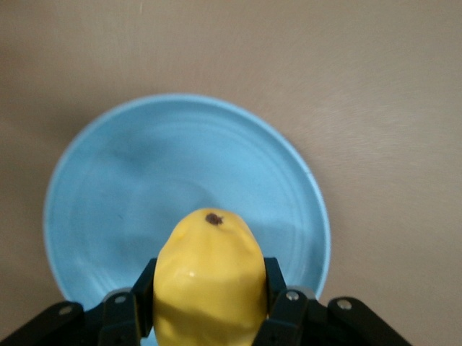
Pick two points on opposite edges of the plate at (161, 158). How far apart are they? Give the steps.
Actual size ≈ 19.3 cm
Opposite edges: (44, 206), (320, 191)
Apparent size = sqrt((320 - 44)^2 + (206 - 191)^2) = 276 px
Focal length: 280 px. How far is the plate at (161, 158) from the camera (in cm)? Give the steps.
Depth = focal length * actual size / apparent size = 280 * 19.3 / 276 = 19.6 cm
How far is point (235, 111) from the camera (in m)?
0.19
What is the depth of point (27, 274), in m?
0.23
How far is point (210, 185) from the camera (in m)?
0.20
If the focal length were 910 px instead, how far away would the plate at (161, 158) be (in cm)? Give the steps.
Depth = focal length * actual size / apparent size = 910 * 19.3 / 276 = 63.6 cm
